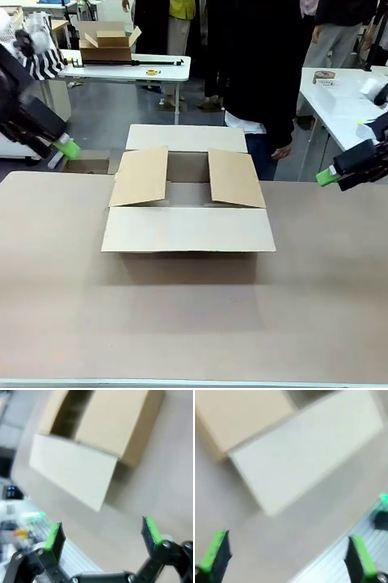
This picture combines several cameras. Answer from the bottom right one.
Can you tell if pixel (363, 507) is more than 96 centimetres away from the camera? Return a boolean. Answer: False
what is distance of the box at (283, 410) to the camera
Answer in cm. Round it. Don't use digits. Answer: Thirty-four centimetres.
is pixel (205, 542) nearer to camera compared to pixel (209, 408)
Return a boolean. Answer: False
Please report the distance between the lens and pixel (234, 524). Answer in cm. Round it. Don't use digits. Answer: Forty-one centimetres.
